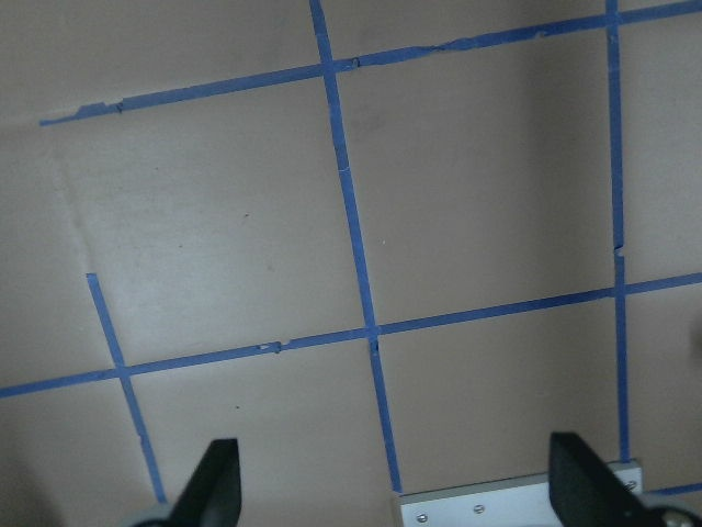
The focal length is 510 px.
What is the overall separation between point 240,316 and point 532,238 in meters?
0.281

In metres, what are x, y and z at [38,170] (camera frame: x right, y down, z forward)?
(-0.277, -0.078, 0.439)

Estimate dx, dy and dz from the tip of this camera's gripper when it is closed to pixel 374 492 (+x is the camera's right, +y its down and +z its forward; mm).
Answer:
(7, 186, 378)

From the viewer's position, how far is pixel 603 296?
0.483 metres

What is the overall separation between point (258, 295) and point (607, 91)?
0.357 m

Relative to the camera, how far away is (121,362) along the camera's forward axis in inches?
19.27

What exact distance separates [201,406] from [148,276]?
142 mm

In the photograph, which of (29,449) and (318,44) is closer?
(318,44)

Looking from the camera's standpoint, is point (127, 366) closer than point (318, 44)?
No

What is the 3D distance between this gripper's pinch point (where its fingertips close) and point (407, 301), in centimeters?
32.3

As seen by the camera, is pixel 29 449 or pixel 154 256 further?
pixel 29 449

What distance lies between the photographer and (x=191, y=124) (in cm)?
43.2

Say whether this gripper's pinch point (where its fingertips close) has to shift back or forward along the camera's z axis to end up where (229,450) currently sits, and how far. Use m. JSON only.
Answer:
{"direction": "back", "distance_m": 0.024}

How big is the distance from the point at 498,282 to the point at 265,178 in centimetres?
23.5

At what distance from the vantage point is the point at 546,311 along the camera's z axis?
0.486 m

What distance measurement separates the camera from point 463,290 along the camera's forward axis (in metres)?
0.478

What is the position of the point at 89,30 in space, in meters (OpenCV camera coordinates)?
(-0.218, -0.187, 0.410)

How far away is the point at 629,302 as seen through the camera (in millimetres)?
485

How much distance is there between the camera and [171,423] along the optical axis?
50.9cm

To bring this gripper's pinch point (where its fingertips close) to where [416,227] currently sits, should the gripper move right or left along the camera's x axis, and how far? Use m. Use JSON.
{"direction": "right", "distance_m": 0.043}

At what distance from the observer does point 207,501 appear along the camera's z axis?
114 millimetres

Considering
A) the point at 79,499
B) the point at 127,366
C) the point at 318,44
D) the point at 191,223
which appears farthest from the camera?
the point at 79,499

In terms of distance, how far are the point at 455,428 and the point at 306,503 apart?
7.02 inches

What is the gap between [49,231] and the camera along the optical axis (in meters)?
0.453

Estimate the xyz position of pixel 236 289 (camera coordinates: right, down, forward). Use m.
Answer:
(-0.113, 0.027, 0.473)

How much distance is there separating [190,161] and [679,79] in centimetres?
42.7

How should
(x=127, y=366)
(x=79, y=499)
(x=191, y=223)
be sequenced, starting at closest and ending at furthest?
(x=191, y=223)
(x=127, y=366)
(x=79, y=499)
